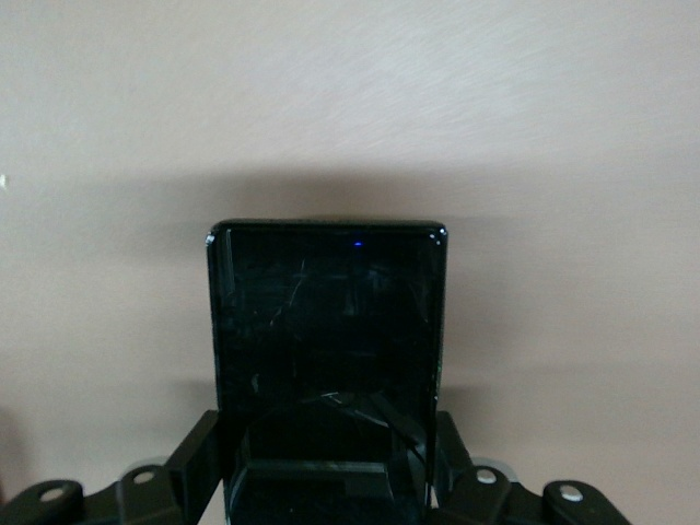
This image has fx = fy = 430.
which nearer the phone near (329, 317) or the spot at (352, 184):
the phone near (329, 317)
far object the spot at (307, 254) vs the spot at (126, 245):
the spot at (126, 245)
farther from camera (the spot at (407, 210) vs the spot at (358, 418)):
the spot at (407, 210)
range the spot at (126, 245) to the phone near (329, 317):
8.8 centimetres
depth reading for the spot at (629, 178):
14.3 centimetres
